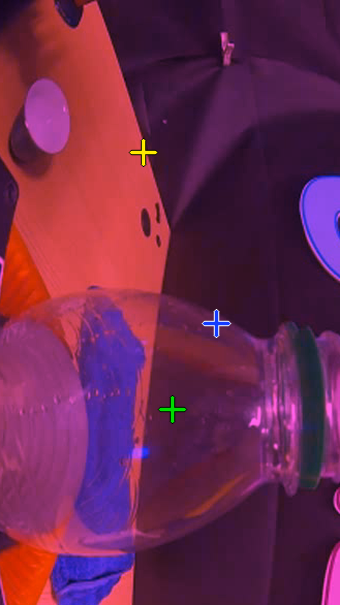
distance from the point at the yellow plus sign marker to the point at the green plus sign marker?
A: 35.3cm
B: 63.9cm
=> B
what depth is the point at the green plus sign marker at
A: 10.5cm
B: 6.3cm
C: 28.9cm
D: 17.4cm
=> B
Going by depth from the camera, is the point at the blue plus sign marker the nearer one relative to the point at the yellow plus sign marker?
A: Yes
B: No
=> A
